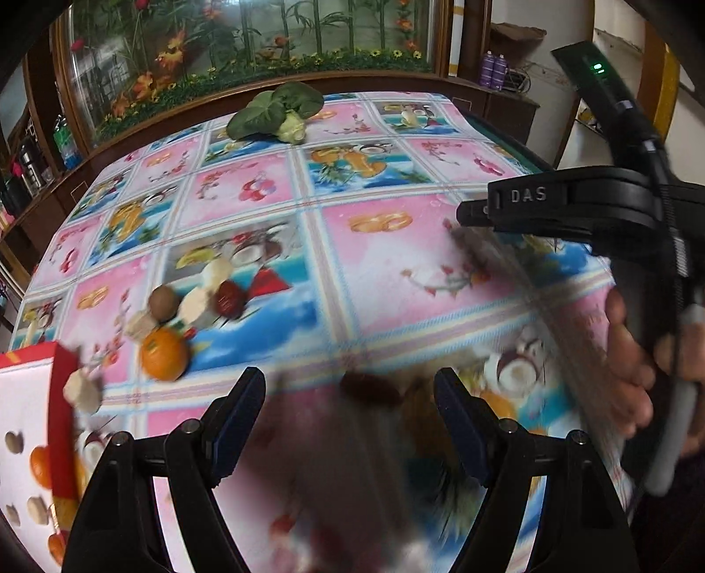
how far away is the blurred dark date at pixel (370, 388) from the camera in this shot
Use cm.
around 14.0 centimeters

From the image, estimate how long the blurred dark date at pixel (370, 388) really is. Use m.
around 0.033 meters

